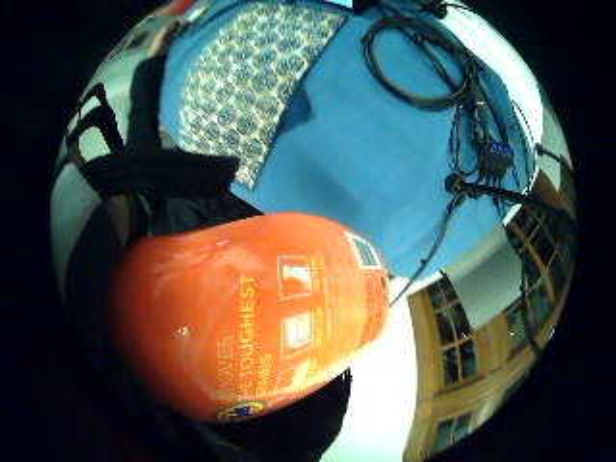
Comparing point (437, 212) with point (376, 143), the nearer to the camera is point (376, 143).
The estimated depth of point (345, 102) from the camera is 15.5 cm.
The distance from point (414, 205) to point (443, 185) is 6.2 cm.
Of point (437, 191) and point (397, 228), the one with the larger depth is point (397, 228).
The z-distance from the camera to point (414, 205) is 21.5 cm.
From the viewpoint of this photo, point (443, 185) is 18.3 cm away.
